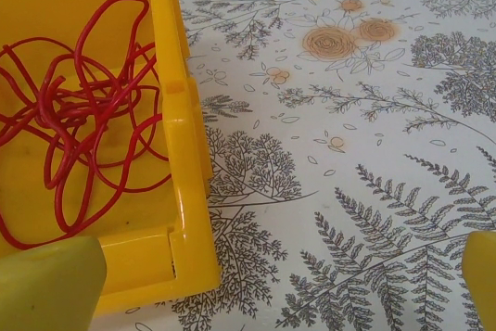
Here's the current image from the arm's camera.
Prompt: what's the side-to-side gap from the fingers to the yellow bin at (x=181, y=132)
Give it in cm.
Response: left by 3.5 centimetres

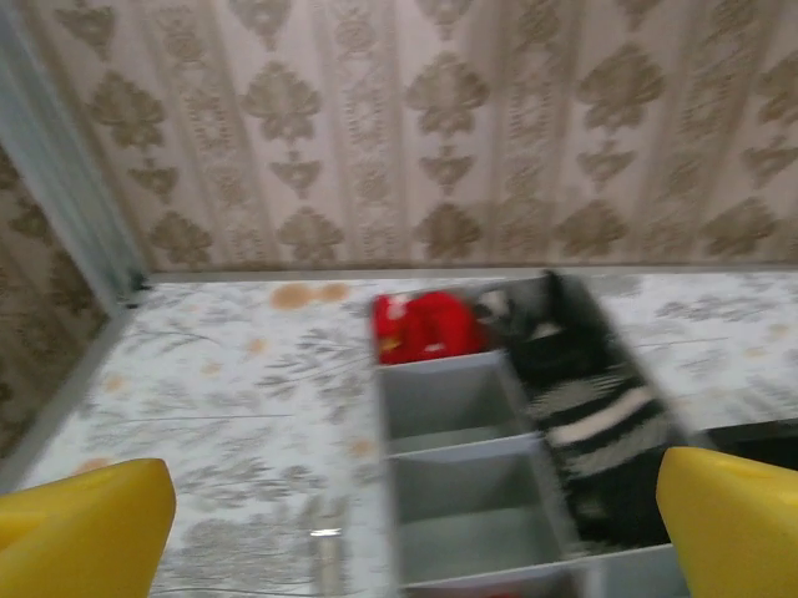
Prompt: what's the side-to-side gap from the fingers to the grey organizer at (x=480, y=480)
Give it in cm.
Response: right by 4.0 centimetres

